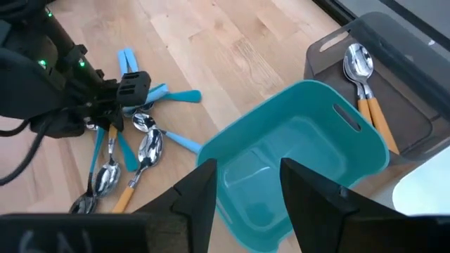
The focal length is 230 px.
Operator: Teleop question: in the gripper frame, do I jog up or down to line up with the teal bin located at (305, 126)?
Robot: down
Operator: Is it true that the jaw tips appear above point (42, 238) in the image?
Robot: yes
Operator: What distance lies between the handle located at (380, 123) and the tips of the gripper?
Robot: 30.9 cm
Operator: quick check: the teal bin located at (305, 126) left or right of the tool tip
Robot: right
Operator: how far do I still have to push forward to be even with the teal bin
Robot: 24.0 cm
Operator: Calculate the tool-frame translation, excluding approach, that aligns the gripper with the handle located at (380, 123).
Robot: right 21.4 cm, then down 5.3 cm
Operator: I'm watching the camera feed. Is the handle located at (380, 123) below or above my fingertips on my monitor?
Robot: above
